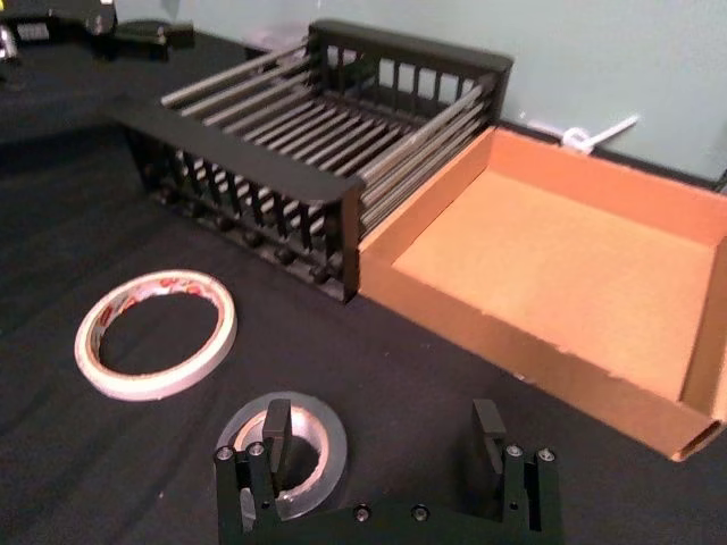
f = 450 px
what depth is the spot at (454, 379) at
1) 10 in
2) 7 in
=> 1
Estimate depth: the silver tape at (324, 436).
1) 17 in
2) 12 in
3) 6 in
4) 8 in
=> 4
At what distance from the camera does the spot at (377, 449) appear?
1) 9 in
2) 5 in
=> 1
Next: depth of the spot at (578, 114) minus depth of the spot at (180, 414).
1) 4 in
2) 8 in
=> 2
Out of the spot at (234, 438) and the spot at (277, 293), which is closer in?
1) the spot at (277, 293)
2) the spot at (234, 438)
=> 2
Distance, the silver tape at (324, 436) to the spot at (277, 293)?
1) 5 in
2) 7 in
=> 1
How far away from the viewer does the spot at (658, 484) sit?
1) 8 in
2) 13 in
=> 1
